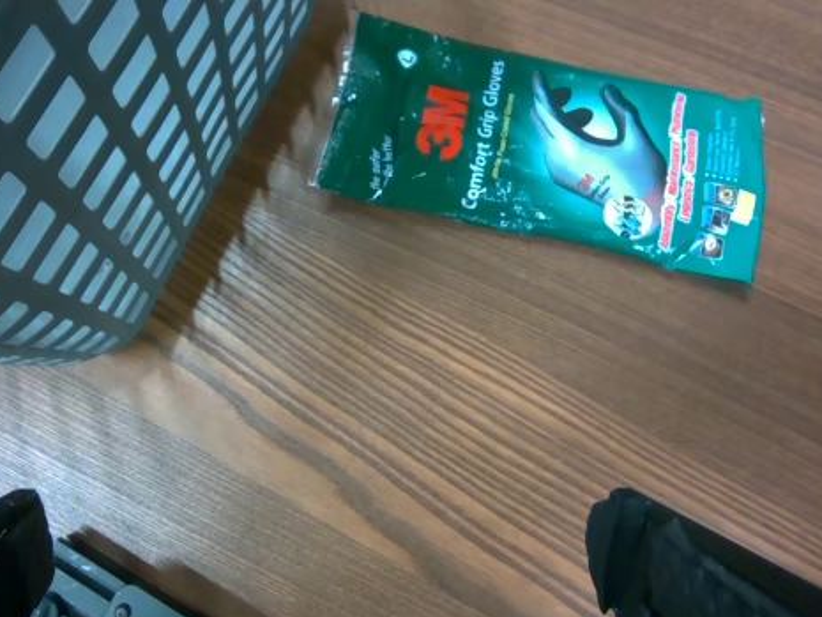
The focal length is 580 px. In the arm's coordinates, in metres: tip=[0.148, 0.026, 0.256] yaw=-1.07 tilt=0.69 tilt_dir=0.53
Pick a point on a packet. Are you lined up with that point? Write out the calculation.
Packet: at (513, 142)
Going straight down, the gripper lands at: (337, 475)
Error right in the picture: about 0.117 m
Error up in the picture: about 0.219 m
Picture right, in the arm's axes = (cos(yaw), sin(yaw)) = (cos(-1.07), sin(-1.07)) = (0.480, -0.877)
Picture up, in the arm's axes = (-sin(yaw), cos(yaw)) = (0.877, 0.480)
Move = error right * picture right + error up * picture up = 0.117 * (0.480, -0.877) + 0.219 * (0.877, 0.480) = (0.248, 0.003) m
Goal = tip + move = (0.148, 0.026) + (0.248, 0.003) = (0.396, 0.029) m
Distance to move = sqrt(0.248^2 + 0.003^2) = 0.248 m
Lined up (within 0.02 m)? 0.248 >= 0.02, so no
